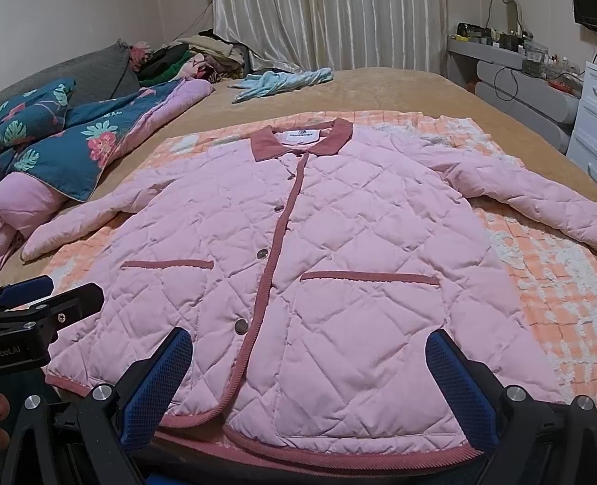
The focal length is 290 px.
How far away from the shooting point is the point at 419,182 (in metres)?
0.399

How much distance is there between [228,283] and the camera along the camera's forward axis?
11.26 inches

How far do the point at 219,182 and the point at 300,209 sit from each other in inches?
7.25

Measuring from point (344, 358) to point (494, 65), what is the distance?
232.6 centimetres

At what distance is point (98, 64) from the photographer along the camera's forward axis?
55.17 inches

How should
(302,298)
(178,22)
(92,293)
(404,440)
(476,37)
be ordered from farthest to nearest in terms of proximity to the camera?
(178,22)
(476,37)
(302,298)
(404,440)
(92,293)

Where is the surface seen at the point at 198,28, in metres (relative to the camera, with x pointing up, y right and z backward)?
(2.157, -1.028, -2.187)

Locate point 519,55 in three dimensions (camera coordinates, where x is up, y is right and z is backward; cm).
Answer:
(140.7, 160.4, -130.5)

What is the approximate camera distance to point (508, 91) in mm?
1343

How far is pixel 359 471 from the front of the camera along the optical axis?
0.160 metres

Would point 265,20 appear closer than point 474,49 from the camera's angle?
No

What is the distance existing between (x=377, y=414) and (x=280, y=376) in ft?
0.264

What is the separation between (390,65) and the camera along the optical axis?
2.345 metres

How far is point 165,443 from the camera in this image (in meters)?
0.205

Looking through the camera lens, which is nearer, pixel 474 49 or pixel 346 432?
pixel 346 432

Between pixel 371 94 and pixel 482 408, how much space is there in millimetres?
1142

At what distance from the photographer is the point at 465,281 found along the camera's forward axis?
24.3cm

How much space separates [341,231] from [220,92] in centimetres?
149.4

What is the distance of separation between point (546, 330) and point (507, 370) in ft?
0.400

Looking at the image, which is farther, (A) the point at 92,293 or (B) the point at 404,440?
(B) the point at 404,440

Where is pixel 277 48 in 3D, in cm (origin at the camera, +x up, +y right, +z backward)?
(188.7, -21.9, -234.1)

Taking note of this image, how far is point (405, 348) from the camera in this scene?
20.1 centimetres

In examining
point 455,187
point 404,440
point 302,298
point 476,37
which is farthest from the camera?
point 476,37
